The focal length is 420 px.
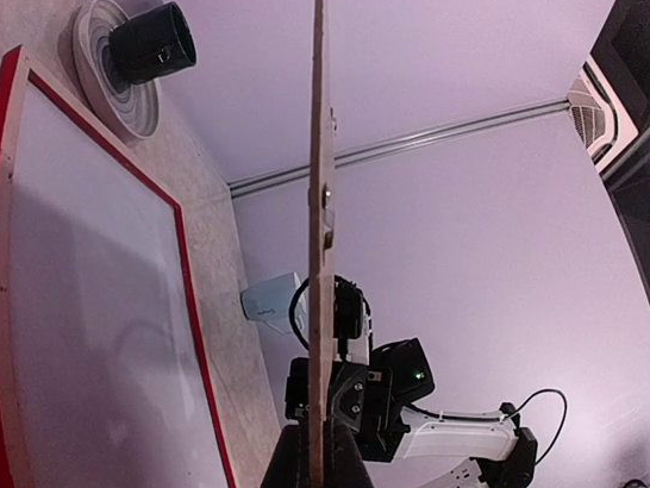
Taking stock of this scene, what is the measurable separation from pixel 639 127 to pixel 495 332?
6.912 feet

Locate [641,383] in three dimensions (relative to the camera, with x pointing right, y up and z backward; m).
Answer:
(0.788, -0.351, -0.801)

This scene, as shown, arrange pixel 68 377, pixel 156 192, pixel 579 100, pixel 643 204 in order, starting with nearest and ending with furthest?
pixel 68 377
pixel 156 192
pixel 579 100
pixel 643 204

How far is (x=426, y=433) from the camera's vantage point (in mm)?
501

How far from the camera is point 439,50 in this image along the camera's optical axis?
2.400 feet

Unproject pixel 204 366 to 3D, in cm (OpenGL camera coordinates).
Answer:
(-14.7, -15.1, -48.8)

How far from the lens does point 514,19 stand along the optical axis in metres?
0.678

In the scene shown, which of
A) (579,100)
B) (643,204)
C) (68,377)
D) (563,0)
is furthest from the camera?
(643,204)

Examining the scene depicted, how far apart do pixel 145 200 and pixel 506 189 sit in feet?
2.773

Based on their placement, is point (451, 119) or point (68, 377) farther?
point (451, 119)

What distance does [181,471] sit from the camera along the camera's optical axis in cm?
35.5

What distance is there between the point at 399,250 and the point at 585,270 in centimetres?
47.7

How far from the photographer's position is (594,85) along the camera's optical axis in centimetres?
215.8

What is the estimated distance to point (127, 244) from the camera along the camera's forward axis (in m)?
0.388

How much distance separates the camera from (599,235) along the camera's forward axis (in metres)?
0.918

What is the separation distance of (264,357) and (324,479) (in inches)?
32.05

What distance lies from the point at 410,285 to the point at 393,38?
528 millimetres

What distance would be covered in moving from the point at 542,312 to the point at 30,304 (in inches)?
38.32

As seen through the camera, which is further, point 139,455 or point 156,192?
point 156,192

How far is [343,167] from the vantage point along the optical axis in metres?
1.034

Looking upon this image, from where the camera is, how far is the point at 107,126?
1.281 feet

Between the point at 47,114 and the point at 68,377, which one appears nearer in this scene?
the point at 68,377

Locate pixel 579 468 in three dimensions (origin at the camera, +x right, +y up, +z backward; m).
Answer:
(0.603, -0.530, -0.769)
